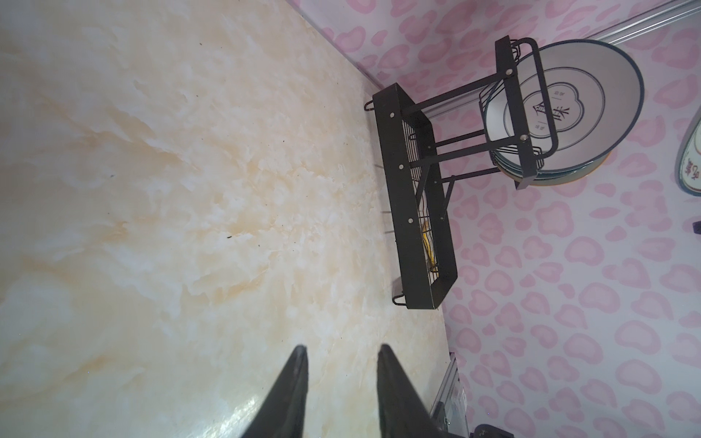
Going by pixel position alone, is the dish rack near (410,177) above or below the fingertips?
Above
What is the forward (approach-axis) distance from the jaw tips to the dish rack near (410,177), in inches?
About 14.4 in
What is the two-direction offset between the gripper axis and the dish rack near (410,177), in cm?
13.0 cm right, 4.9 cm down
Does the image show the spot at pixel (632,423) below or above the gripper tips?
Below
